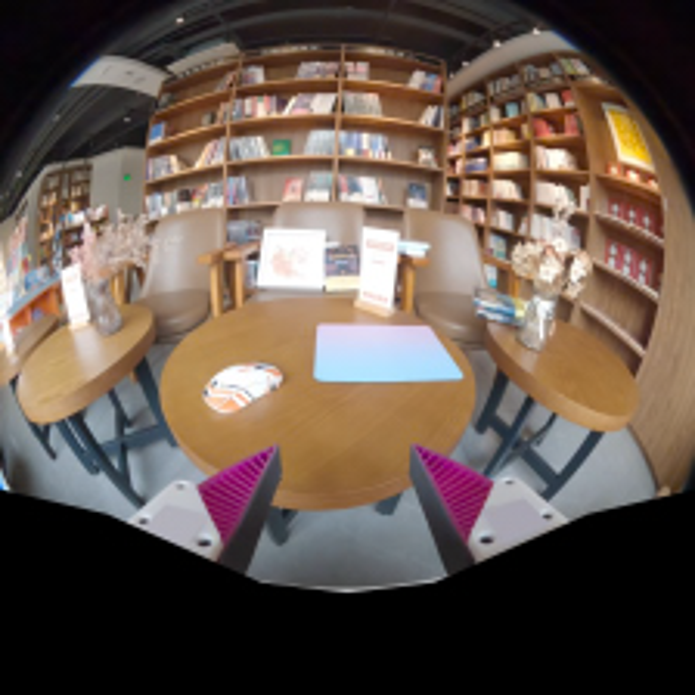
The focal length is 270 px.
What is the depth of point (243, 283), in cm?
102.5
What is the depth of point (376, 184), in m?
1.808
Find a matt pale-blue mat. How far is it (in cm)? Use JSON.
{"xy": [386, 355], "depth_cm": 51.3}
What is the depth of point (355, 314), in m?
0.675
